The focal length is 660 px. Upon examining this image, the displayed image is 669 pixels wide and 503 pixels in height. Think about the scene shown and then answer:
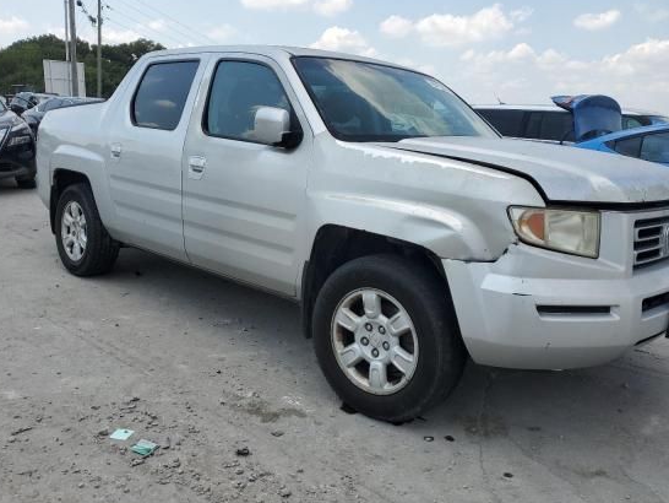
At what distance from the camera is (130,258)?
6122 millimetres

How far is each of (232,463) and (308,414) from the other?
0.56m

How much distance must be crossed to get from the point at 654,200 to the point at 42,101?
64.3 ft

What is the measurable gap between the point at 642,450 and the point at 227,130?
8.98 ft

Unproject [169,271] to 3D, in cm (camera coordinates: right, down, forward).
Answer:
(-141, 17, 575)

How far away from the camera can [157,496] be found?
2522 mm

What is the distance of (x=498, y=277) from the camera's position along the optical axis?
263cm

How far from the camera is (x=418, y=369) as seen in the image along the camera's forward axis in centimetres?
289

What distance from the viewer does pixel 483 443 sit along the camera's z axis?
3.00 metres

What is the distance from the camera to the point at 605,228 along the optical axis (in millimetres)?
2640

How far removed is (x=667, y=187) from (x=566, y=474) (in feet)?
4.43

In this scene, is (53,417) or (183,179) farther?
(183,179)

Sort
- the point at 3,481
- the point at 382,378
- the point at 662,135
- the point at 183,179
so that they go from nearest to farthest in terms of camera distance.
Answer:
1. the point at 3,481
2. the point at 382,378
3. the point at 183,179
4. the point at 662,135

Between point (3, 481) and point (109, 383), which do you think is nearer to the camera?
point (3, 481)

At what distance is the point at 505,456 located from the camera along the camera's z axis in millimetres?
2893

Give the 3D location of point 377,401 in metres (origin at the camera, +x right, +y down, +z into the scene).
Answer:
(0.20, 0.70, 3.09)

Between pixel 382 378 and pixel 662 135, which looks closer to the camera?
pixel 382 378

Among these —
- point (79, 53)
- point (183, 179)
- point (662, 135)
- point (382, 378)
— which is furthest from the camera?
point (79, 53)

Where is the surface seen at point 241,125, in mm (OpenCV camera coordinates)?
(-530, -720, 3814)

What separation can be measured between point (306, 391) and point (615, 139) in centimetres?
500

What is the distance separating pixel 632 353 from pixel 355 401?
2.03 m

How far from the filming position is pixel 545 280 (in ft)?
8.60

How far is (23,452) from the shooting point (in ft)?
9.18
